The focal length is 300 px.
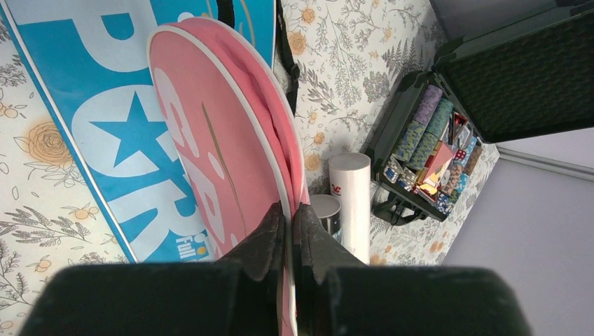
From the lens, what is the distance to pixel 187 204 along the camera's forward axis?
35.0cm

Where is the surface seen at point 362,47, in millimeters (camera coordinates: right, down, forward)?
(100, -193, 467)

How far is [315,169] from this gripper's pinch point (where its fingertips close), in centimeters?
34.0

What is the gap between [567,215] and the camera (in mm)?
798

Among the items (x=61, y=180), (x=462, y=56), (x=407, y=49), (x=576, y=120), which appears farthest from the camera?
(x=576, y=120)

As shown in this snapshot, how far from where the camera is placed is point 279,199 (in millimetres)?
133

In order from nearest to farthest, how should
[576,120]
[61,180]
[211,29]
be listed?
[211,29] < [61,180] < [576,120]

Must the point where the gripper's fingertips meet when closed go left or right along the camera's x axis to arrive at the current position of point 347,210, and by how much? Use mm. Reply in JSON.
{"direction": "right", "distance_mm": 80}

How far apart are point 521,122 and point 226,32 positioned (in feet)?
2.311

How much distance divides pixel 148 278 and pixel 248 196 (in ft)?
0.458

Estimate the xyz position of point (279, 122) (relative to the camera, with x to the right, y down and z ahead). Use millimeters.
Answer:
(-8, -20, 122)

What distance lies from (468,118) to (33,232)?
70.1 centimetres

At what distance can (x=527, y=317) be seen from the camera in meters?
0.770

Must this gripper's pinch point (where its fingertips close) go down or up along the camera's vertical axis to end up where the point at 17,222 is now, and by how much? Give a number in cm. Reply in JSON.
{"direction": "down", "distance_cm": 2.9}

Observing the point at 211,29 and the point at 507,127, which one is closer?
the point at 211,29

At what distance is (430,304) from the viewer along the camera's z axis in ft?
0.099

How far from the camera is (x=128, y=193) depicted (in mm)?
312

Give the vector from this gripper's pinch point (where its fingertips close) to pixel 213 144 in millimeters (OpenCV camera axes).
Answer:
(-50, -35, 36)

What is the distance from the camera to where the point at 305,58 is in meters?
0.412

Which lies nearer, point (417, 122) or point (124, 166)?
point (124, 166)

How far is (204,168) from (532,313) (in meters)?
0.941

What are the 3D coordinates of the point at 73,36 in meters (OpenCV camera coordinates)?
(-0.185, -0.111, 0.245)

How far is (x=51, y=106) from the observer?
0.836 ft

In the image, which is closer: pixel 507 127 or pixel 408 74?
pixel 408 74

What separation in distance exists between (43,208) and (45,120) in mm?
86

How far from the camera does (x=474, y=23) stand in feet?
1.785

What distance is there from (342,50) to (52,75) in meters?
0.349
